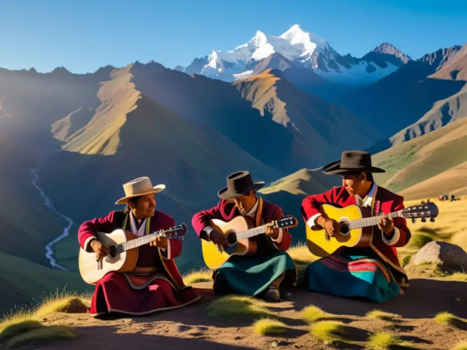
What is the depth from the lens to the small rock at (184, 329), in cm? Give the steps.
Opposite edges: (177, 328), (191, 328)
Actual size across the view ≈ 18.4 cm
Size in pixels = 191 - 177 = 14 px
Focal length ≈ 470 px
Distance = focal length * actual size / size in pixels = 470 * 18.4 / 14 = 617.7 cm
